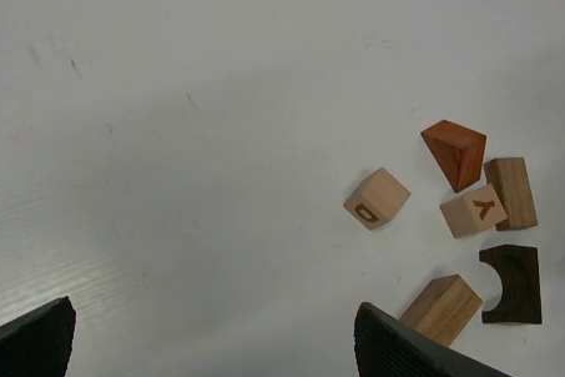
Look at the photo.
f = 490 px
[request] Give me the depth of the small tan block at (379, 196). Measure in inches. Digits only.
[reply] 13.9
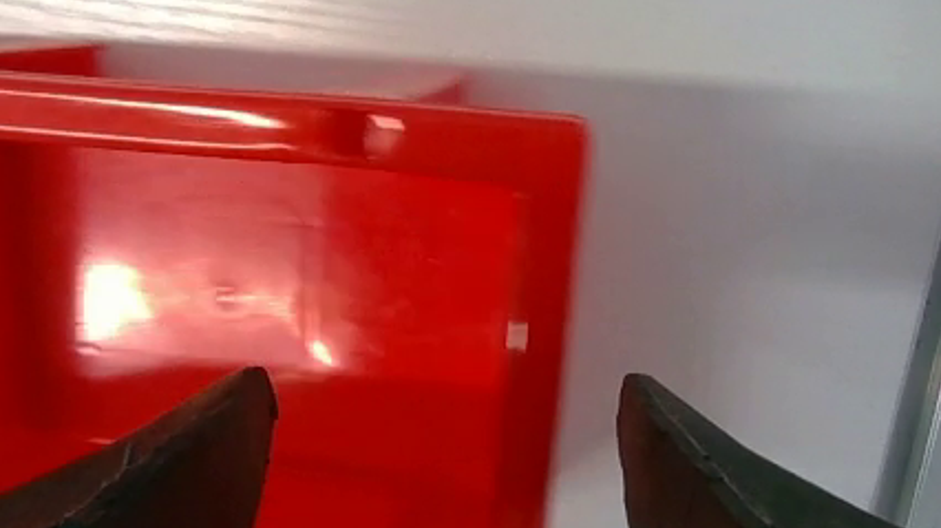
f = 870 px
[request] Give me the depth of the red plastic bin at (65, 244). Measure in inches. Digits only.
[reply] 8.9
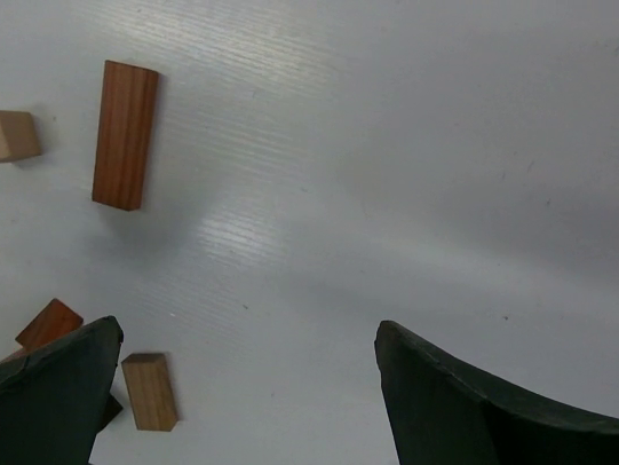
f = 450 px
[request] Give me the depth of the reddish-brown wedge block at (129, 86). Measure in inches. Digits only.
[reply] 10.7
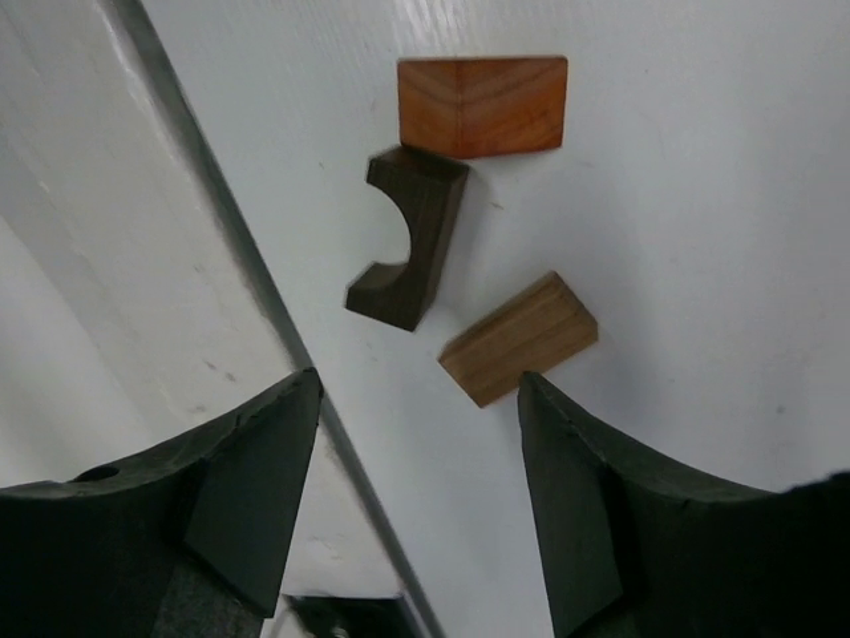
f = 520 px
[request] Give me the depth of the reddish-brown block at (465, 109). Measure in inches. Digits only.
[reply] 6.2
